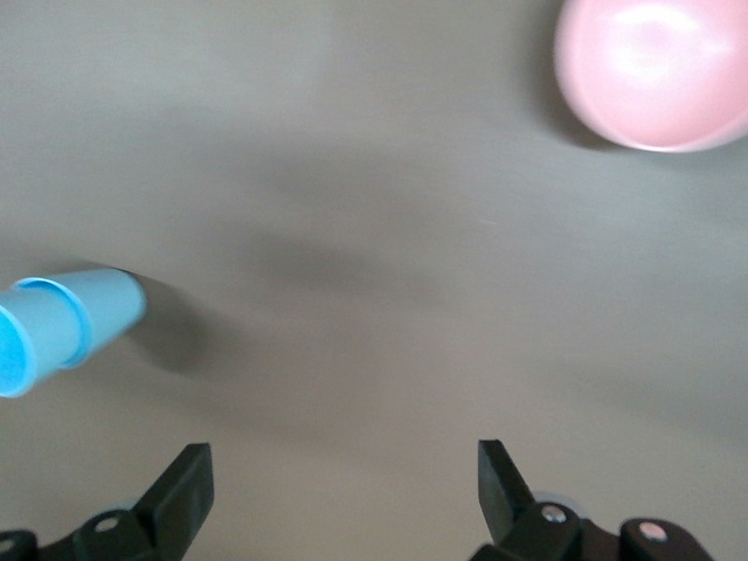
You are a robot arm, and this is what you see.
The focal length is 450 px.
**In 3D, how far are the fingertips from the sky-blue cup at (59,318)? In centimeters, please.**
About 28.2 cm from the sky-blue cup at (59,318).

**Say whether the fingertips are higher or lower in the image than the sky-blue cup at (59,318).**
In the image, the fingertips appear lower than the sky-blue cup at (59,318).

